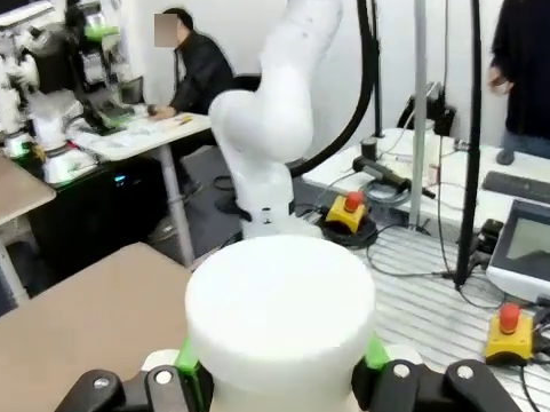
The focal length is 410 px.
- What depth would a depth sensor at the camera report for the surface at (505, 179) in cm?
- 108 centimeters
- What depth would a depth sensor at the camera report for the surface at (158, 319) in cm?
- 61 centimeters
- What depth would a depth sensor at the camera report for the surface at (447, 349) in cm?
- 66 centimeters
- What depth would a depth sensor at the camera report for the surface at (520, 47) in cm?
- 121 centimeters
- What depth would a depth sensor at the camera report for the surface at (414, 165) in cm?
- 92 centimeters
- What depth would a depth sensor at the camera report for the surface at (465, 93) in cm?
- 239 centimeters
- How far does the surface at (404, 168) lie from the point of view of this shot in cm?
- 124 centimeters
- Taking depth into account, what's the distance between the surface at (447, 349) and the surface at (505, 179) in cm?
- 65 centimeters
